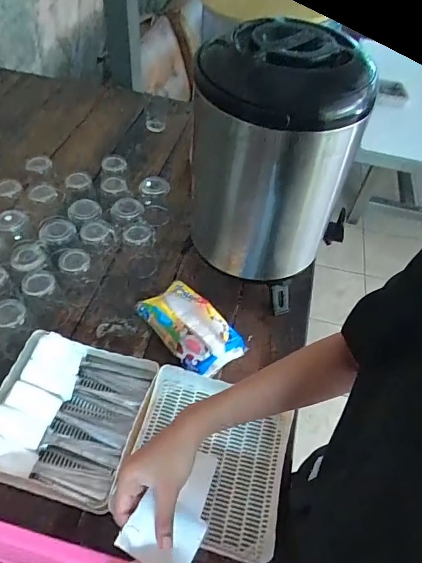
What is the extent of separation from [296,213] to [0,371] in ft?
1.784

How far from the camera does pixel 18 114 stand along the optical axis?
1062mm

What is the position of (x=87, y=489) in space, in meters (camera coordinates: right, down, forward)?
(-0.167, 0.282, 0.560)

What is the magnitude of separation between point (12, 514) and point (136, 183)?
2.238 feet

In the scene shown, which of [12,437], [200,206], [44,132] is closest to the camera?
[12,437]

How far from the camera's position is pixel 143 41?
160.3 centimetres

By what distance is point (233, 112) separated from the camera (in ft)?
1.632

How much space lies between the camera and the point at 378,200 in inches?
72.87

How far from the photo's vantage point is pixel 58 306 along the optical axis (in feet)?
2.491

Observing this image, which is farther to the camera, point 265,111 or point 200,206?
point 200,206

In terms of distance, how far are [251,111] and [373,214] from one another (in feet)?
5.064

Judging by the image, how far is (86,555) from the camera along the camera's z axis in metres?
0.428

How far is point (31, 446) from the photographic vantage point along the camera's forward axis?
572 millimetres

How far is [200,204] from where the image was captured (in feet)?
2.703

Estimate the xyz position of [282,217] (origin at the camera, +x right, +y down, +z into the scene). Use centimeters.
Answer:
(10.6, -9.6, 61.7)

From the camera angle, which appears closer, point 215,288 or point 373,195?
point 215,288

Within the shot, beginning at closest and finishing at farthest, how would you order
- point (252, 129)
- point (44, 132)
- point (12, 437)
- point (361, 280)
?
1. point (252, 129)
2. point (12, 437)
3. point (44, 132)
4. point (361, 280)

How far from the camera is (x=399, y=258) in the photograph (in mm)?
1938

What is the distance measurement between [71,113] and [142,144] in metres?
0.239

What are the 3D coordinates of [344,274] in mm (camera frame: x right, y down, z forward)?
(559, -31, 1728)

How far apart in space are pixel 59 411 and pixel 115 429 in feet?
0.285

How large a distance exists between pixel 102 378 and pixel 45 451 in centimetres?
12.7
